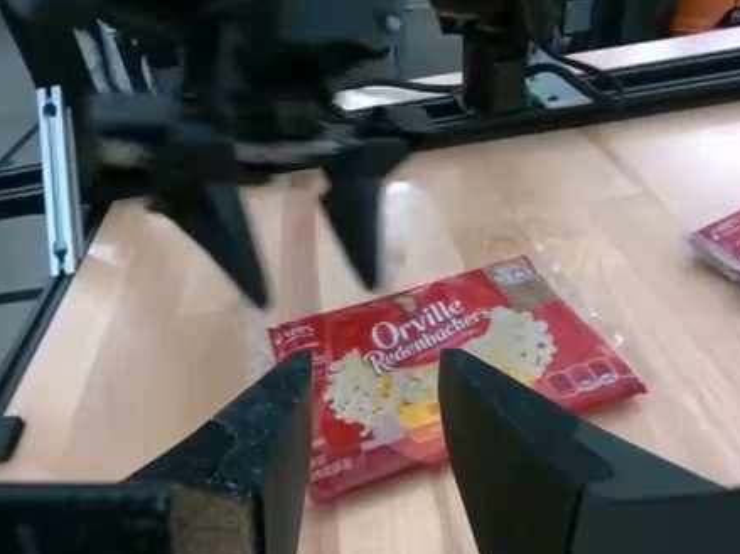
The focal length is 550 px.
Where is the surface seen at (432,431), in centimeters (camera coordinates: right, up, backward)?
(2.8, -7.1, -25.2)

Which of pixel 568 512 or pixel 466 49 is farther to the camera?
pixel 466 49

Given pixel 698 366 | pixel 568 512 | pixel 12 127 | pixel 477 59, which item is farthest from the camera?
pixel 12 127

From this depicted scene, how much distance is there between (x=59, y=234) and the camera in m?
0.393

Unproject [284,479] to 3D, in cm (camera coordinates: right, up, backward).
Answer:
(-1.1, -2.6, -7.0)

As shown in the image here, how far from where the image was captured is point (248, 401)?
79mm

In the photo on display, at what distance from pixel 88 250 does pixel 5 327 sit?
1.584m

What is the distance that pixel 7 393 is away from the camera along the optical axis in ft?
0.966

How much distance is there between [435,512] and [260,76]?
20.3 centimetres

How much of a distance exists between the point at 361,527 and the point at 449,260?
18.3 centimetres

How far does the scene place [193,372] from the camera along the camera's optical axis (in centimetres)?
29.6

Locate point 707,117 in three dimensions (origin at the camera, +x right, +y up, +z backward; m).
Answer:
(0.275, 0.132, -0.472)

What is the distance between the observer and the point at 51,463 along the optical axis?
10.03 inches

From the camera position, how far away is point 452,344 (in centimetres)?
29.3

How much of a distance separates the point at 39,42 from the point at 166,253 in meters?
0.188

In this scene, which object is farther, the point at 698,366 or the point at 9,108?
the point at 9,108

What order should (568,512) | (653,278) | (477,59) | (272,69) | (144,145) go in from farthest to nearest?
(477,59) → (653,278) → (272,69) → (144,145) → (568,512)

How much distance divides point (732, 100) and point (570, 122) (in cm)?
13.7

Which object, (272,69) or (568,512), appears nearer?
(568,512)

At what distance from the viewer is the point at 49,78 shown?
403mm

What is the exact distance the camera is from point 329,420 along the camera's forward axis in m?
0.260

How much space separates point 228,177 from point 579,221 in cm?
24.5

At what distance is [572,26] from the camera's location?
2.423m
